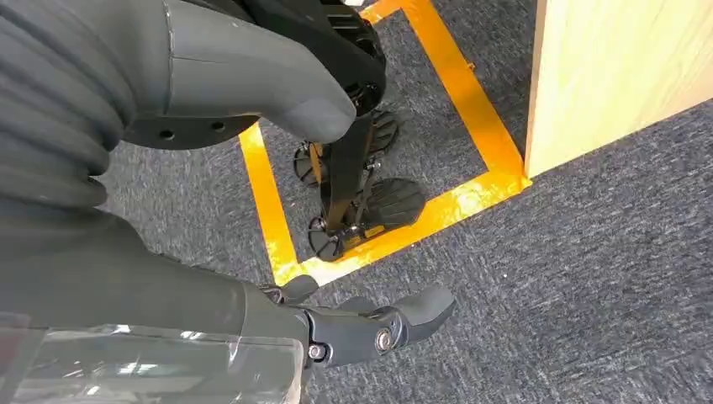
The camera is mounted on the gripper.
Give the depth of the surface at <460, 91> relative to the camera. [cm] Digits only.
74.0
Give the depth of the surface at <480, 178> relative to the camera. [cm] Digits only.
67.1
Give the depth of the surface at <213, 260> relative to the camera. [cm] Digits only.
86.0
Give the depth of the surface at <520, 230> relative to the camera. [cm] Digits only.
61.8
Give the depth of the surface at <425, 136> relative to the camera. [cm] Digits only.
74.0
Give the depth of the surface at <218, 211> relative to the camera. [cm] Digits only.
89.4
